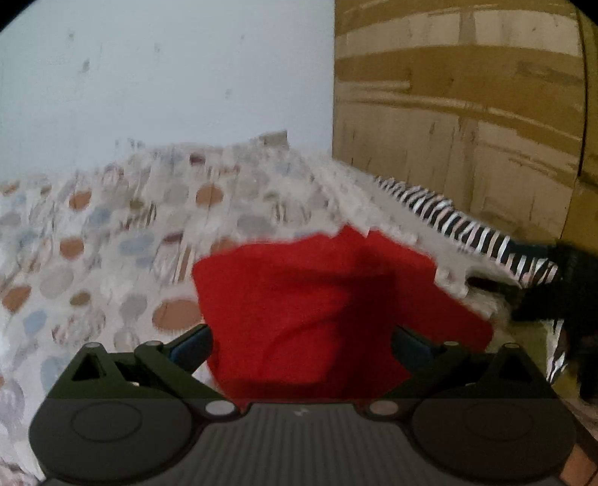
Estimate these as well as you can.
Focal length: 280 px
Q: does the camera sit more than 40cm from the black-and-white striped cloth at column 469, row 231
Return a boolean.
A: True
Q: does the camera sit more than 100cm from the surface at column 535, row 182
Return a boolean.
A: False
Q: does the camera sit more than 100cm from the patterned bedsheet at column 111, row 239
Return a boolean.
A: False
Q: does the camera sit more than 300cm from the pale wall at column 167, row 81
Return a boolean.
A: False
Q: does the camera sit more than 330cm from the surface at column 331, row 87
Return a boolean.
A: False
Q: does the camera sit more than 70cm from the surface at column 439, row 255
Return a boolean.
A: False
